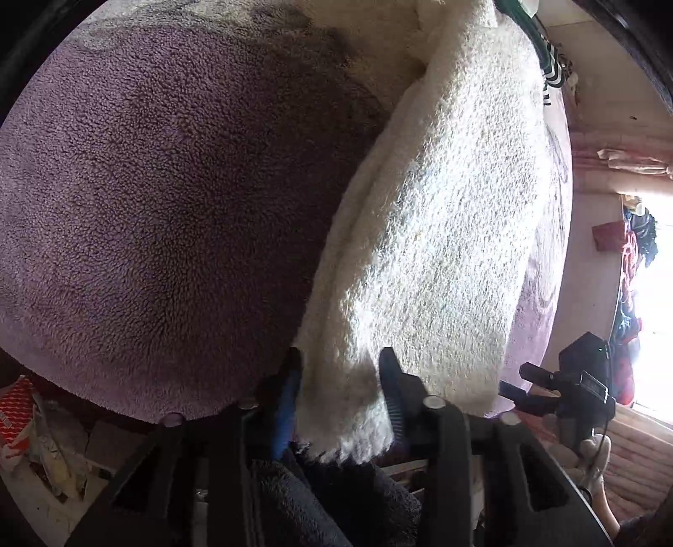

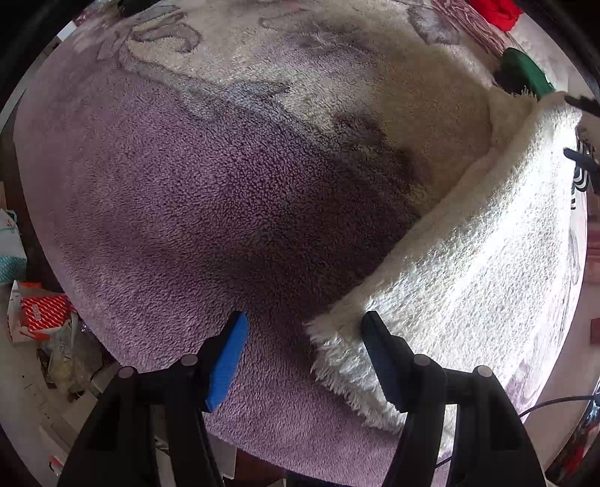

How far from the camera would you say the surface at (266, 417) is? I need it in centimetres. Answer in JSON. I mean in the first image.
{"answer_cm": 7.0}

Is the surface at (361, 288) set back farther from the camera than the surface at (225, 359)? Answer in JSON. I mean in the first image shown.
{"answer": false}

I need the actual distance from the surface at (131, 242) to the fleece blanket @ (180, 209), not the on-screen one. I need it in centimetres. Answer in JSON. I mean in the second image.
{"answer_cm": 4.8}

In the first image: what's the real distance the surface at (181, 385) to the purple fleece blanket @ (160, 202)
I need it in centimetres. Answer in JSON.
{"answer_cm": 11.7}

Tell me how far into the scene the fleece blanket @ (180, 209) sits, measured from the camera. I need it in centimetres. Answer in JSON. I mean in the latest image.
{"answer_cm": 14.1}

